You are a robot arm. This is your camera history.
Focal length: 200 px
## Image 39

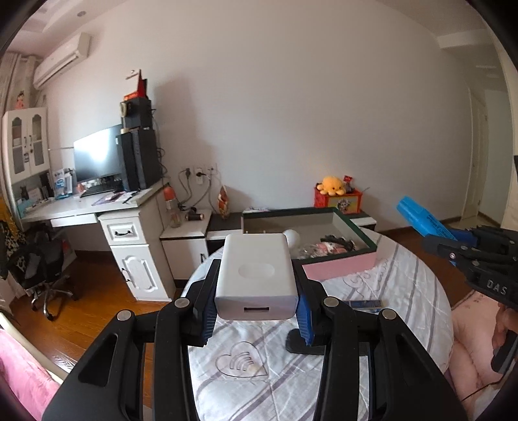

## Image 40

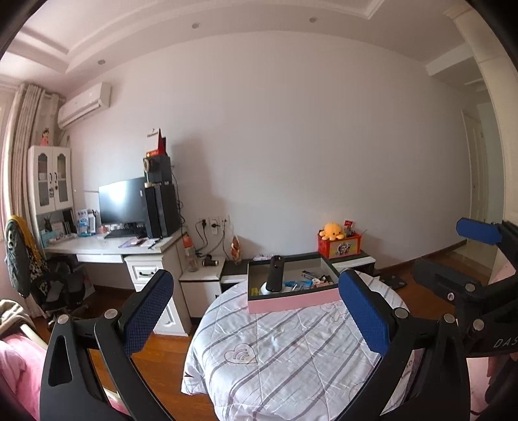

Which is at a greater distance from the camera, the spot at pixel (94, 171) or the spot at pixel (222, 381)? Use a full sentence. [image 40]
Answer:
Of the spot at pixel (94, 171) and the spot at pixel (222, 381), the camera is farther from the spot at pixel (94, 171).
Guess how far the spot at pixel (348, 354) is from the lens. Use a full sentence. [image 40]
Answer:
From where the picture was taken, the spot at pixel (348, 354) is about 0.29 meters away.
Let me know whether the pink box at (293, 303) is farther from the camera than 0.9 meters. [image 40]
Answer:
No
